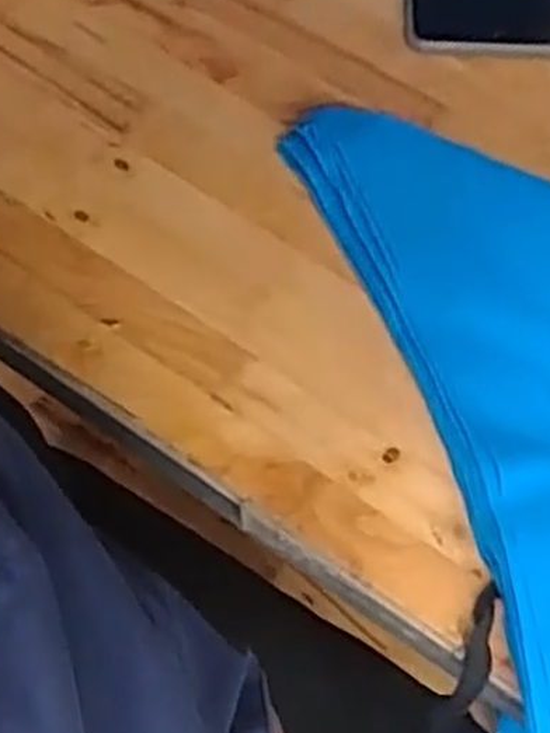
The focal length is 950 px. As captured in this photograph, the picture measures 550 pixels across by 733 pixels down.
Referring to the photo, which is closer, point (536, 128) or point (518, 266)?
point (518, 266)

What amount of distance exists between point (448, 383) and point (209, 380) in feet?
0.424

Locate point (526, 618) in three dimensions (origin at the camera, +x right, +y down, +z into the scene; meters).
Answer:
(0.123, 0.127, 0.481)

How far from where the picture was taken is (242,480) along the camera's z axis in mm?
520

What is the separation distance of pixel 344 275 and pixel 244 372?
90 millimetres

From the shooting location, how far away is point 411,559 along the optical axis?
51.3 cm

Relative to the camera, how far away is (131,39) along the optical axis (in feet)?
2.165

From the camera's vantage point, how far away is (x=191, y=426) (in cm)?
52.8

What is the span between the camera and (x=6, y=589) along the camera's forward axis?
0.213 m

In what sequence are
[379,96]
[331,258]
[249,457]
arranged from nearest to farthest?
[249,457] < [331,258] < [379,96]

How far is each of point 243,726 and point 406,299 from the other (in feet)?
0.981

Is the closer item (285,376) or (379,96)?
(285,376)

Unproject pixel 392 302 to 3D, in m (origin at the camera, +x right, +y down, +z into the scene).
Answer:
(0.063, -0.033, 0.563)

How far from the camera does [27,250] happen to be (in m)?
0.572

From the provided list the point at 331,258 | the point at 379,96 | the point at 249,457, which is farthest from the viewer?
the point at 379,96

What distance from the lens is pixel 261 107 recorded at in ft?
2.113

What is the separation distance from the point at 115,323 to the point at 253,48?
224mm

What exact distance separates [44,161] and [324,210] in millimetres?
174

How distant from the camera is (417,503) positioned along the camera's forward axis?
20.83 inches

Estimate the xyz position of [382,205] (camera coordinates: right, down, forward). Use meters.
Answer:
(0.057, -0.087, 0.578)

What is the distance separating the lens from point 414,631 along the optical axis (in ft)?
1.670

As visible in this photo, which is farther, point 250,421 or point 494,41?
point 494,41

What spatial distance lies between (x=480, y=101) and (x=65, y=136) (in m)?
0.267
